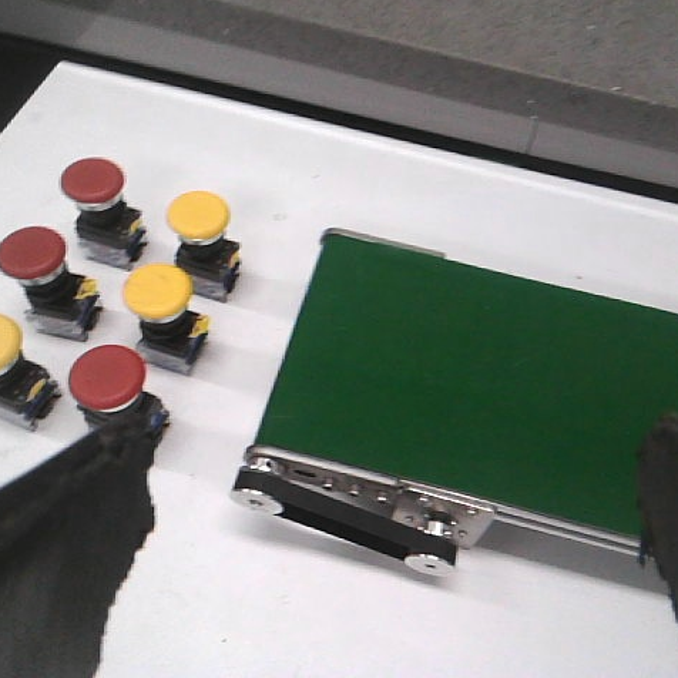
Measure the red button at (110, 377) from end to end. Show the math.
Physical size ≈ 3.7 cm
Endpoints: (69, 377), (144, 377)
Size in pixels = 144 - 69 = 75 px
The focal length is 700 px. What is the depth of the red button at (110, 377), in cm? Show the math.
Depth = focal length * physical size / size in pixels = 700 * 3.7 / 75 = 34.5 cm
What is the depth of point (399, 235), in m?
0.540
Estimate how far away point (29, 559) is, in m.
0.073
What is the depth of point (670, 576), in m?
0.103
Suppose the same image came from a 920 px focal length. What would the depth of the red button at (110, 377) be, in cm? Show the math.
Depth = focal length * physical size / size in pixels = 920 * 3.7 / 75 = 45.4 cm
